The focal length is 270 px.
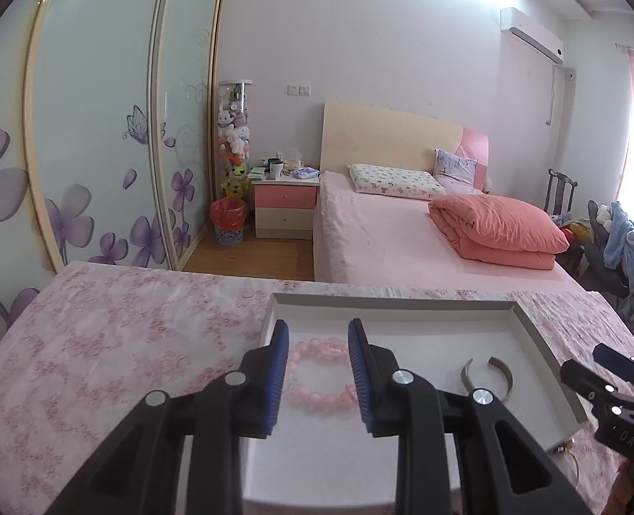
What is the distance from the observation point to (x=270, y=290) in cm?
33.6

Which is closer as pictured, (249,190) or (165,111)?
(165,111)

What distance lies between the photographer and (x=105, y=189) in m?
0.810

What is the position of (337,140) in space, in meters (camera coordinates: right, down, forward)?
(0.155, -0.887, 1.888)

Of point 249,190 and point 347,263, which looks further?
point 249,190

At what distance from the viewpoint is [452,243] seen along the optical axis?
3.861 ft

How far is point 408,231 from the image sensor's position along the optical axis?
1260 mm

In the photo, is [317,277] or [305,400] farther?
[317,277]

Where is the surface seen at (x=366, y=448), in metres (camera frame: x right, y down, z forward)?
(0.038, 0.150, 0.169)

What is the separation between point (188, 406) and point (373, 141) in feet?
6.922

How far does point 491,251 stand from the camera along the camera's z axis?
3.351ft

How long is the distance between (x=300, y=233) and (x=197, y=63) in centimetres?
148.0

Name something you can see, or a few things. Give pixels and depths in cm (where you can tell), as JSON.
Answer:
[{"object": "cuff", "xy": [488, 377], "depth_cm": 22.4}, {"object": "pink bead bracelet", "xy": [320, 381]}, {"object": "pink bed", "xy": [407, 240], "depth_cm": 118.1}]

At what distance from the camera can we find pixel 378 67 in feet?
5.440

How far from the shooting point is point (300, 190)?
179.6cm

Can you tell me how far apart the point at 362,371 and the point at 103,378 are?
0.263 m

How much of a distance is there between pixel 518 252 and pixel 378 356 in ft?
4.252

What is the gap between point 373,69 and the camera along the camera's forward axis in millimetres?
1662
